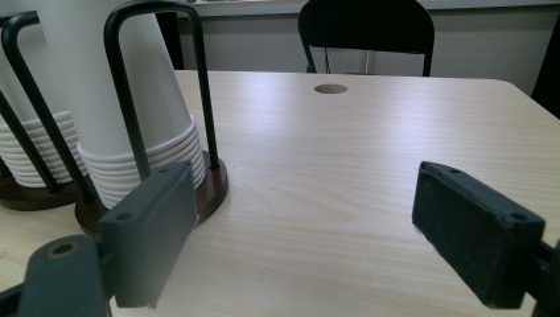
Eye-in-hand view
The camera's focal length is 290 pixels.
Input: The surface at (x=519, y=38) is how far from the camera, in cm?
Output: 123.3 centimeters or so.
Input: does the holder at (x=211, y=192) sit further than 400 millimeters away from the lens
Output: no
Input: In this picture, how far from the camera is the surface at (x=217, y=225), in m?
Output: About 0.192 meters from the camera.
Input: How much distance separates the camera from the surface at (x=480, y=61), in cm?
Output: Approximately 131.5 centimeters.
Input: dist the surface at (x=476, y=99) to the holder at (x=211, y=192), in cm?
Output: Around 35.0 centimeters, point to point.
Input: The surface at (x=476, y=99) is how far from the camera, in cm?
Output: It's about 36.1 centimeters away.
